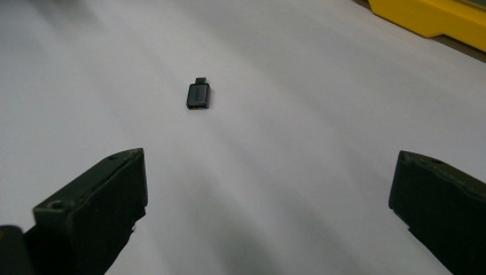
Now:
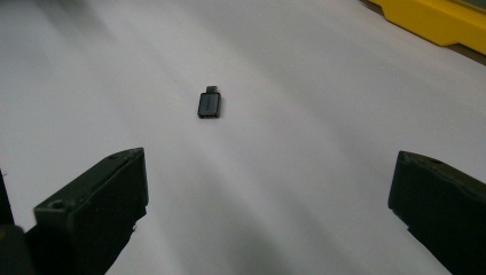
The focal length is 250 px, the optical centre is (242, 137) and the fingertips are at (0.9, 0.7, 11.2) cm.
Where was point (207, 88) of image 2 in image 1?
[197, 79]
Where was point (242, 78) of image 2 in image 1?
[231, 70]
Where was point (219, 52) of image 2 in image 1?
[209, 45]
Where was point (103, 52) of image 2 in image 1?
[94, 45]
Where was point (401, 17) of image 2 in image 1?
[387, 10]
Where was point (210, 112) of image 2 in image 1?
[199, 103]
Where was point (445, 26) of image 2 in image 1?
[429, 18]
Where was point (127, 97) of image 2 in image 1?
[116, 89]
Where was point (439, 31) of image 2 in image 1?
[424, 23]
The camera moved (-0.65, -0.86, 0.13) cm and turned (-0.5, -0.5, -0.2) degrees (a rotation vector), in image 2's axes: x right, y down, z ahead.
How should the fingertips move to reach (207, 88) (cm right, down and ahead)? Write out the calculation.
Same point in image 1: (197, 79)
Lens distortion: small
With the camera's turn undone = (197, 79) rotated by (0.5, 0.5, 0.2) degrees = (199, 77)
Shift in y = 77 - 88 = -11 px
Pixels from centre = 77 - 137 = -60 px
Depth = (focal length × move down - pixels from centre × move ahead) / shift = (250 × (-0.86) - (-60) × 0.13) / (-11) = (-215 - (-7.8)) / (-11) = -207.2 / (-11) = 18.8 cm
Right of the camera = (x - centre x) × depth / focal length = (207 - 242) × 18.8 / 250 = -2.6 cm
Down from the camera = (y - centre y) × depth / focal length = (88 - 137) × 18.8 / 250 = -3.7 cm
From the fingertips = (right, down, depth) - fingertips = (-2.6, -3.7, 18.8) - (0.9, 0.7, 11.2) = (-3.5, -4.4, 7.6) cm
Between the fingers? no
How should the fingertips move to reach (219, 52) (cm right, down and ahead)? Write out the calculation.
Same point in image 1: (209, 45)
Lens distortion: small
With the camera's turn undone = (209, 45) rotated by (0.5, 0.5, 0.2) degrees = (211, 43)
Shift in y = 43 - 52 = -9 px, too small to triangulate
Depth ≈ 21.1 cm
Right of the camera = (x - centre x) × depth / focal length = (219 - 242) × 21.1 / 250 = -1.9 cm
Down from the camera = (y - centre y) × depth / focal length = (52 - 137) × 21.1 / 250 = -7.2 cm
From the fingertips = (right, down, depth) - fingertips = (-1.9, -7.2, 21.1) - (0.9, 0.7, 11.2) = (-2.8, -7.9, 9.9) cm
Between the fingers? no
